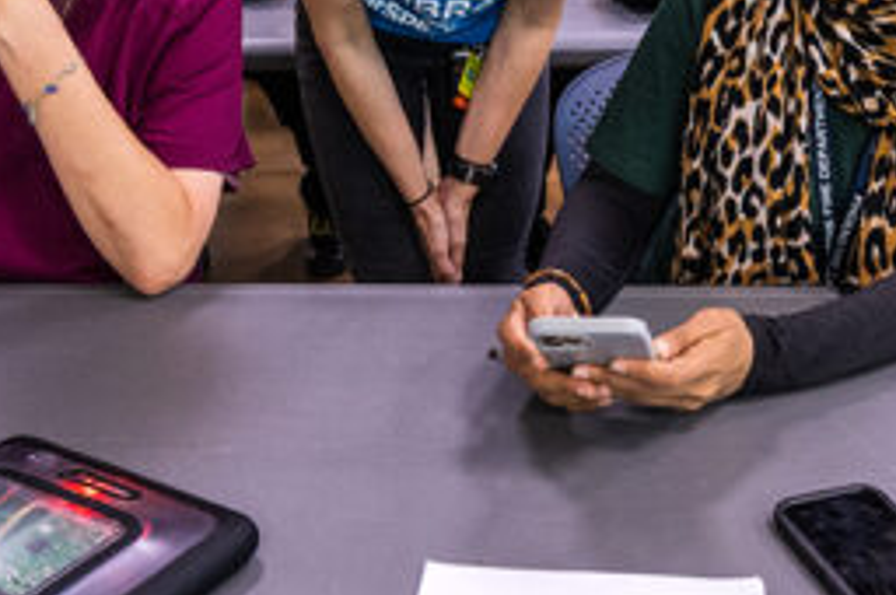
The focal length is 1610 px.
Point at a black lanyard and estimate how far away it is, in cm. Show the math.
Location: (855, 194)
Edges: (813, 82), (838, 281)
Size in the image = √((838 - 813)² + (281 - 82)²) = 201 px
True size ≈ 16.7 cm
Depth = focal length × true size / size in the image = 1610 × 16.7 / 201 = 133.8 cm
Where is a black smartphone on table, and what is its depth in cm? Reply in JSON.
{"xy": [887, 572], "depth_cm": 91.7}
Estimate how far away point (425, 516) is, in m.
0.981
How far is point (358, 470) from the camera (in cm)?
102.4
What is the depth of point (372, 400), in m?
1.101
